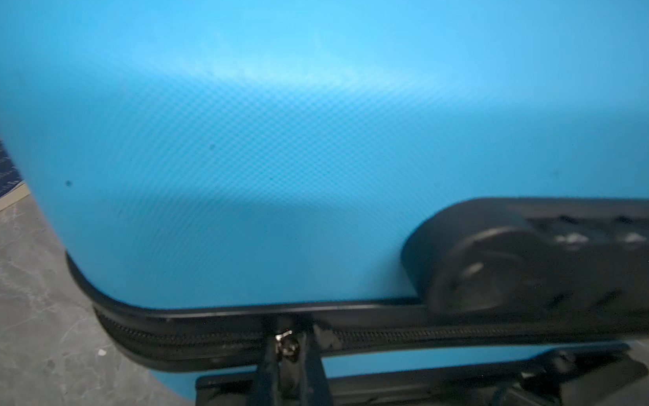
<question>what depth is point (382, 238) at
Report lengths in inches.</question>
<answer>Approximately 3.1 in.</answer>
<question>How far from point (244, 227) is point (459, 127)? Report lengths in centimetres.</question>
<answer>The distance is about 5.7 cm.</answer>
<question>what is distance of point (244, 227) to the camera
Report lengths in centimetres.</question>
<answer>6.9 cm from the camera.</answer>
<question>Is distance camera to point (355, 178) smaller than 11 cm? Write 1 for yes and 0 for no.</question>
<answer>1</answer>
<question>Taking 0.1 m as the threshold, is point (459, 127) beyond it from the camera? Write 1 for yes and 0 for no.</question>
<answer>0</answer>
